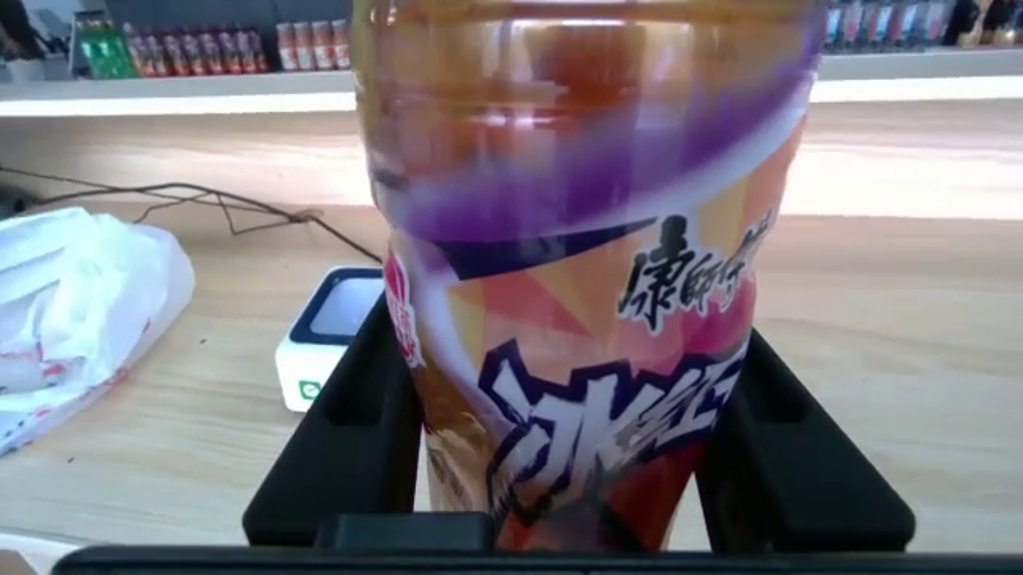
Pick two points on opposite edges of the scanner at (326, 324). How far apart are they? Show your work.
Physical span ≈ 12.0 cm
Opposite edges: (283, 394), (363, 267)
Span in the image = sqrt((363 - 283)^2 + (394 - 267)^2) = 150 px
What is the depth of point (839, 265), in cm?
51.7
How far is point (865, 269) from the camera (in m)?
0.511
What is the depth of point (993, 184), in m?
0.575
